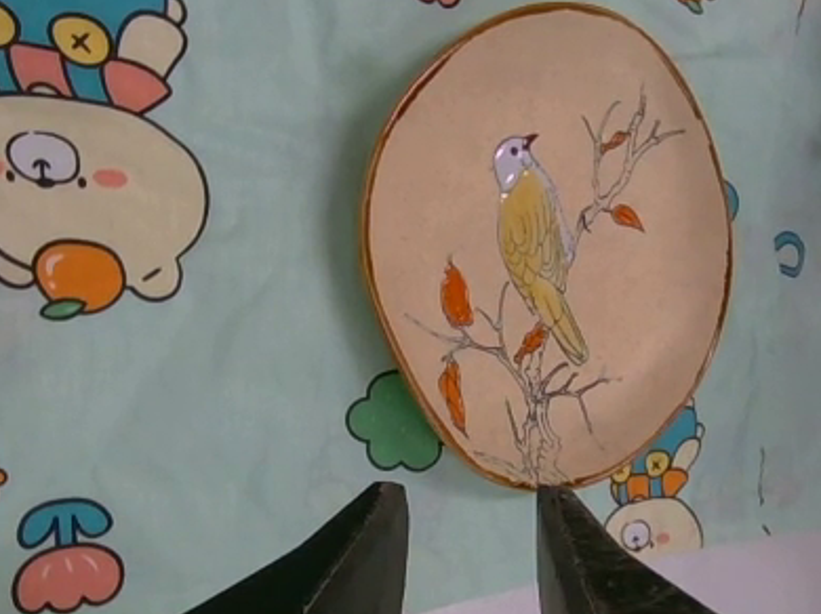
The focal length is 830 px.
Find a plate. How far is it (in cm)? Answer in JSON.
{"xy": [546, 223], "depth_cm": 35.3}
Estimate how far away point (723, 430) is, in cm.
45.5
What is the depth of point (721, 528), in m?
0.466
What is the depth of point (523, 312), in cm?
35.2
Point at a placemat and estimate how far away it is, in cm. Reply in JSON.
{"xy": [106, 360], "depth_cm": 26.4}
